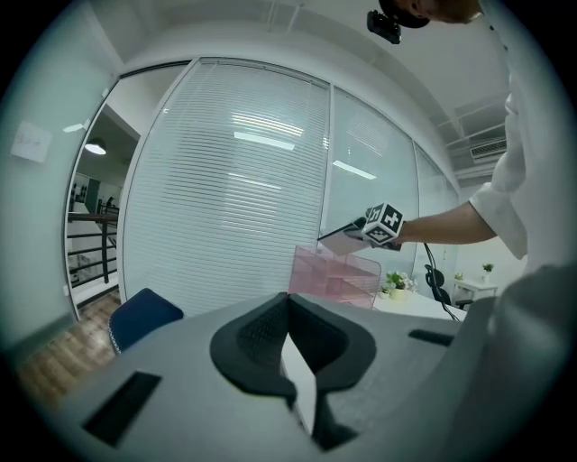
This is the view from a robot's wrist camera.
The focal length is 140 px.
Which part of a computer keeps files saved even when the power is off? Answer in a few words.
The storage drive

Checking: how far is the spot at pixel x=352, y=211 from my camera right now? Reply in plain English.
The distance between the lens and the spot at pixel x=352, y=211 is 814mm.

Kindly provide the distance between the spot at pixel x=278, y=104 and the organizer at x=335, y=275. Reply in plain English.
Measured point to point, the spot at pixel x=278, y=104 and the organizer at x=335, y=275 are 1034mm apart.

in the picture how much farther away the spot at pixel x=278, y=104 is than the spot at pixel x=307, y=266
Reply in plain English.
The depth offset of the spot at pixel x=278, y=104 relative to the spot at pixel x=307, y=266 is 190mm.

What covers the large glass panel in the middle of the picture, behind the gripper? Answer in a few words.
White horizontal blinds

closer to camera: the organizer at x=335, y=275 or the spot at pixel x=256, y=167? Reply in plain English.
Of the organizer at x=335, y=275 and the spot at pixel x=256, y=167, the camera is closer to the organizer at x=335, y=275.

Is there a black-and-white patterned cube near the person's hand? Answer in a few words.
Yes, there is.

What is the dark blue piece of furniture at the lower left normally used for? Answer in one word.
Sitting

